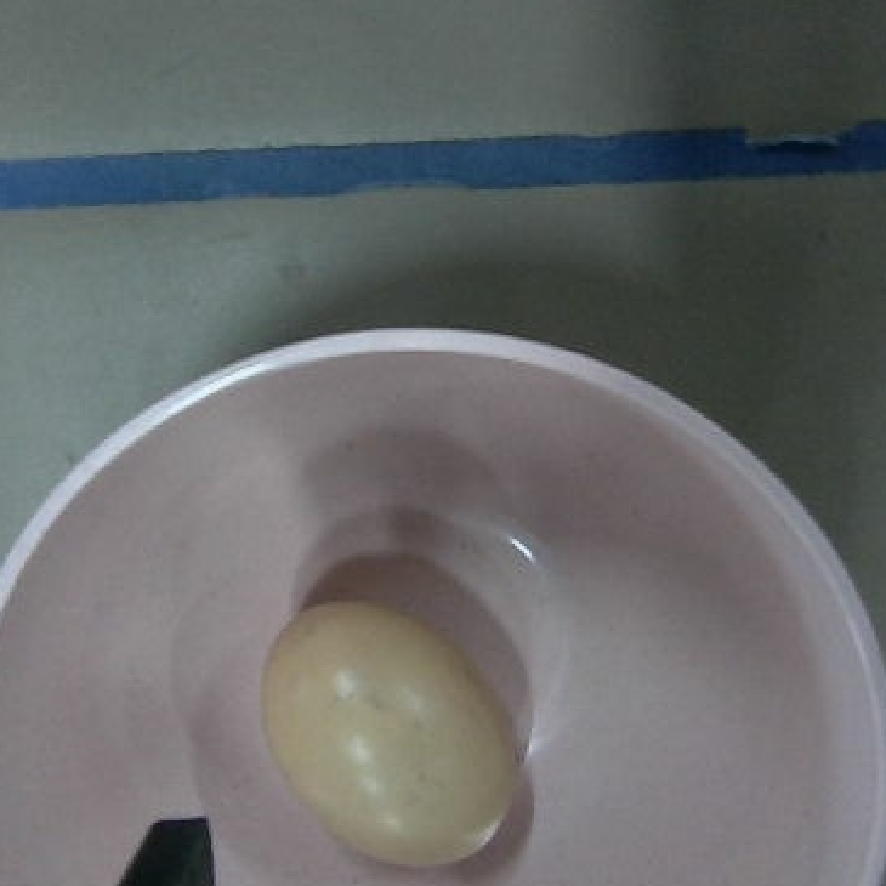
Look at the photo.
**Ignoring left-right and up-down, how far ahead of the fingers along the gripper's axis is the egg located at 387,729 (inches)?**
2.1 inches

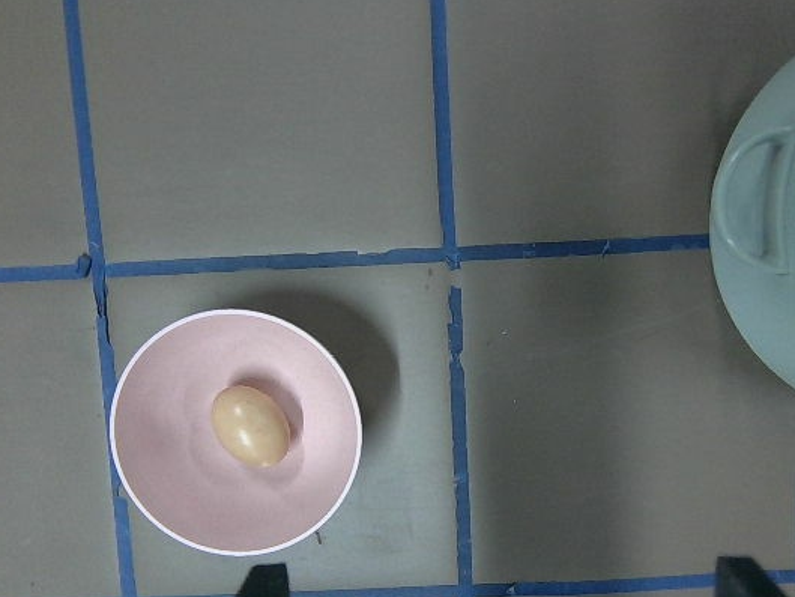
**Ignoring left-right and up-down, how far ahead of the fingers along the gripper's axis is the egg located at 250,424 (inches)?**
11.1 inches

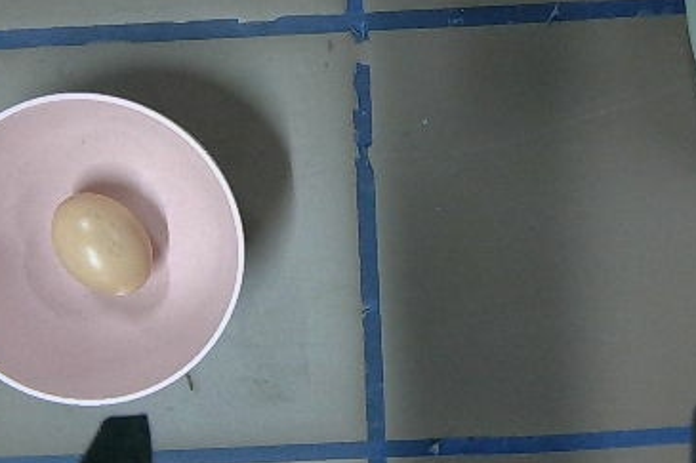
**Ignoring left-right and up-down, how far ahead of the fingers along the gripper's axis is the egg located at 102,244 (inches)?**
11.1 inches

